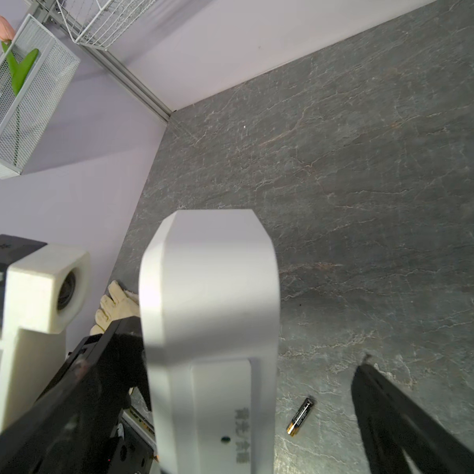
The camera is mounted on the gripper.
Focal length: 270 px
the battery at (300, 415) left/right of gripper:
right
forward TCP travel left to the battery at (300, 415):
13 cm
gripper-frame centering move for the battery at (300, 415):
right 9 cm, then down 24 cm
